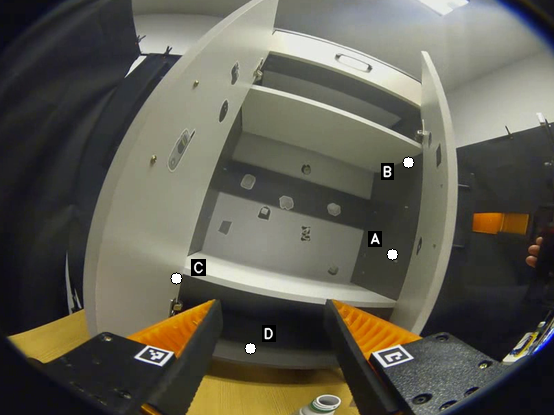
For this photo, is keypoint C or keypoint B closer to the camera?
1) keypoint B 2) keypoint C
2

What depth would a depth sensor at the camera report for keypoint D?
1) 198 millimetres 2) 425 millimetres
2

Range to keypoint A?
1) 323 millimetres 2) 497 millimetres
2

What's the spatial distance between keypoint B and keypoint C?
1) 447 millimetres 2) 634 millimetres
2

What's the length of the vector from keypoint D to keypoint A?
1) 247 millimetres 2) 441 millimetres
2

